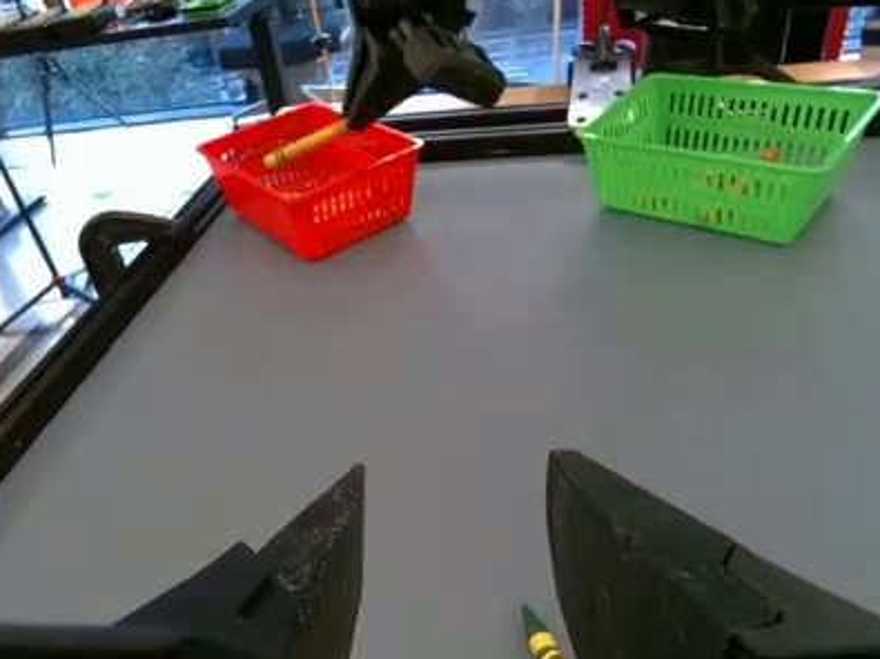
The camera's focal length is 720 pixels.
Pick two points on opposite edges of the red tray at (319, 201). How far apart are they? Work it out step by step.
Real span ≈ 14.3 cm
Edge pixels: (238, 210), (413, 140)
Apparent span = √((413 − 238)² + (210 − 140)²) = 188 px
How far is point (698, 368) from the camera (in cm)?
35.6
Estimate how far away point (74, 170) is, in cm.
316.8
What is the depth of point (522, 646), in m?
0.255
